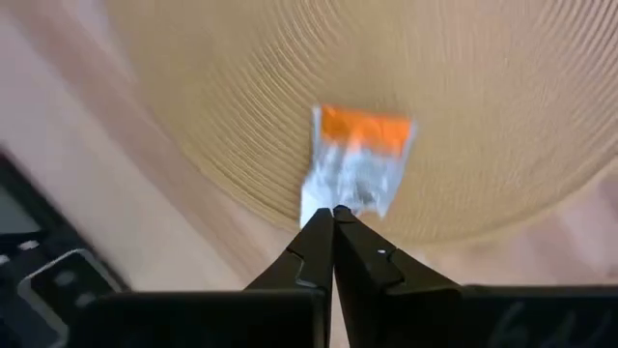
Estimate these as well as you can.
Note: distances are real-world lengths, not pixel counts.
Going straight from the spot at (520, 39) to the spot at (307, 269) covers 20 centimetres.
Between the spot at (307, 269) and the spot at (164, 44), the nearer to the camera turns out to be the spot at (307, 269).
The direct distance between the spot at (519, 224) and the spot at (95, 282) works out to 27 centimetres.
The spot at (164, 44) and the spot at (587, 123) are 26 centimetres apart.
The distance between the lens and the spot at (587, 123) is 19 centimetres.
